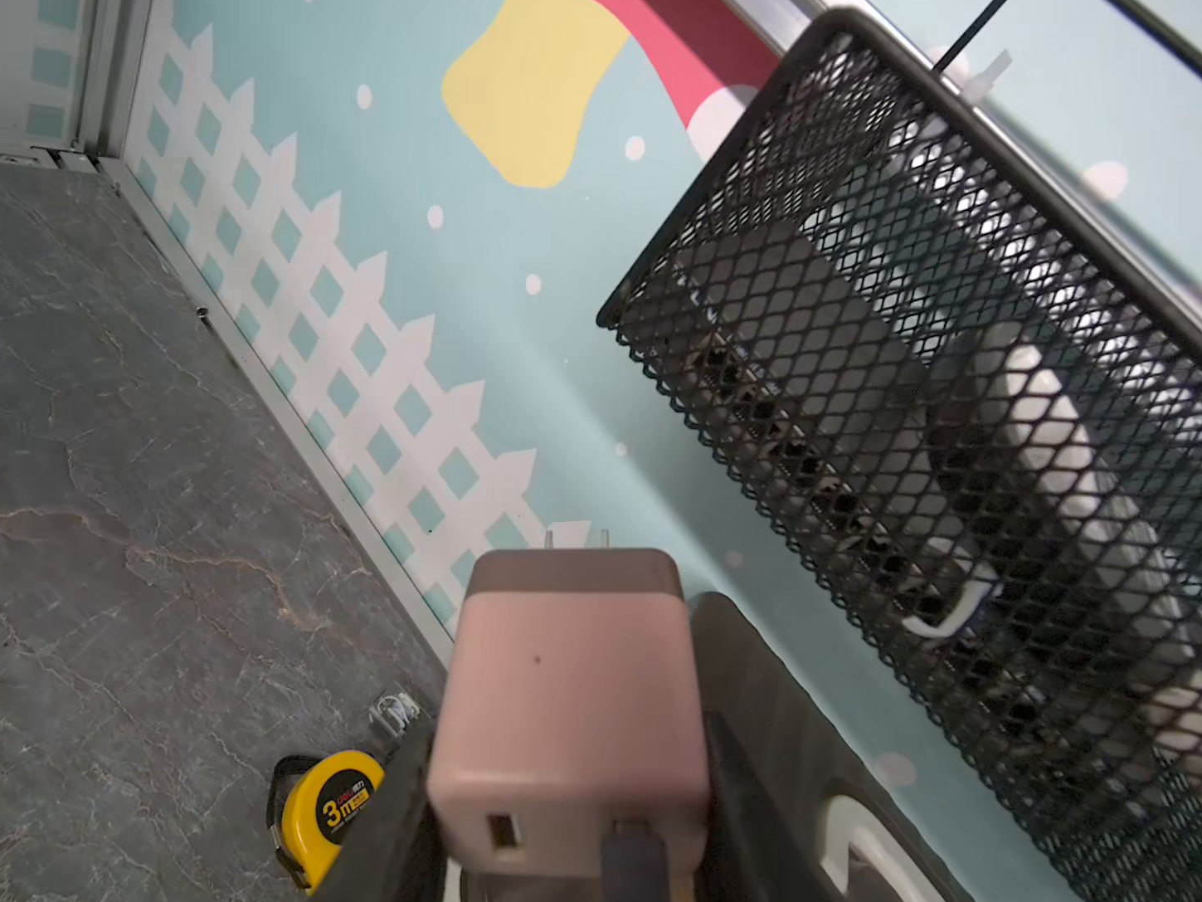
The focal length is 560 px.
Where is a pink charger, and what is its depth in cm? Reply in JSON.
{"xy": [568, 747], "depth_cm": 7.8}
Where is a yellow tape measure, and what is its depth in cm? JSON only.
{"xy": [336, 785], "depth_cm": 31.6}
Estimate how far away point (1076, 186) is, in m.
0.23
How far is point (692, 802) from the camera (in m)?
0.07
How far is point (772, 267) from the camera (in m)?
0.13
